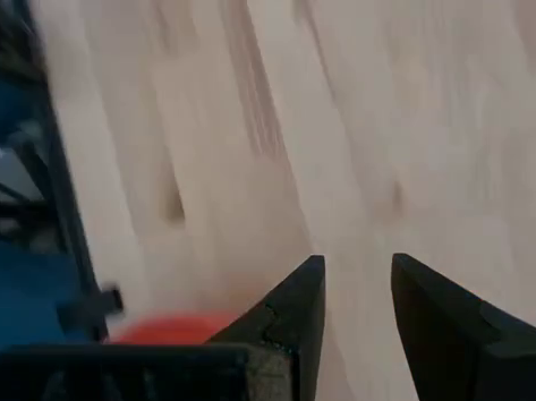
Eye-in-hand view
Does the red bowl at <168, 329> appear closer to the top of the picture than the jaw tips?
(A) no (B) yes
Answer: A
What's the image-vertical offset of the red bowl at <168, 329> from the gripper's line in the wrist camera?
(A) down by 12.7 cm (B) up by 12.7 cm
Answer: A
